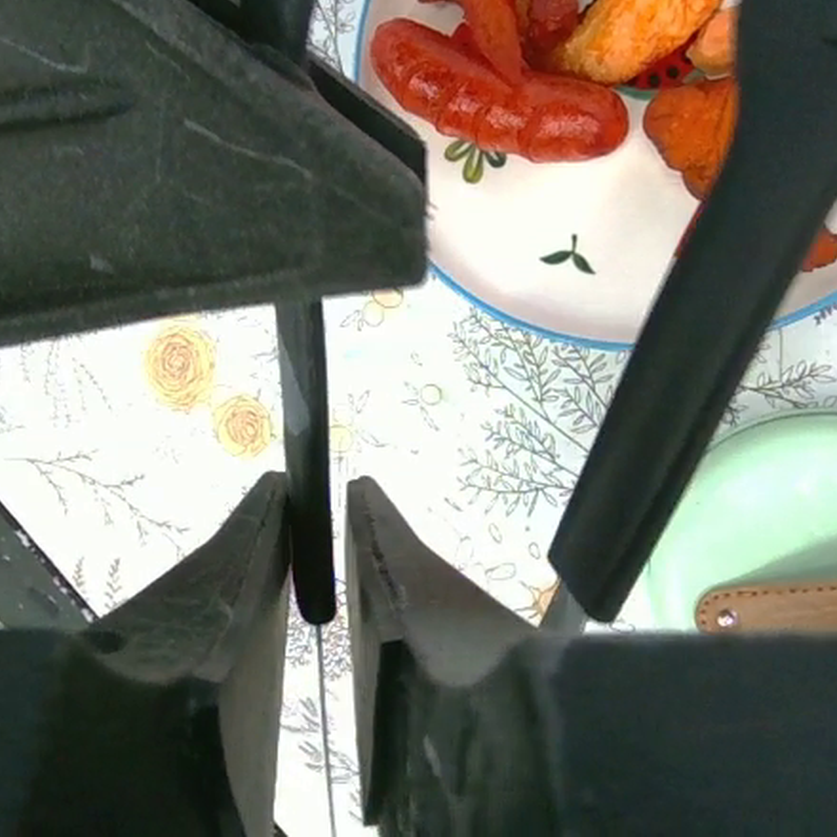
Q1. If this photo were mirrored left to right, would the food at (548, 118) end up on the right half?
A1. no

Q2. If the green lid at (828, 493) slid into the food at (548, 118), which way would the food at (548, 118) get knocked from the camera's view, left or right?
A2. left

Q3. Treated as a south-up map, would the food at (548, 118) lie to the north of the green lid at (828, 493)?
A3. no

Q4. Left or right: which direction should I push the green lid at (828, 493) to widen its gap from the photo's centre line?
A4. right

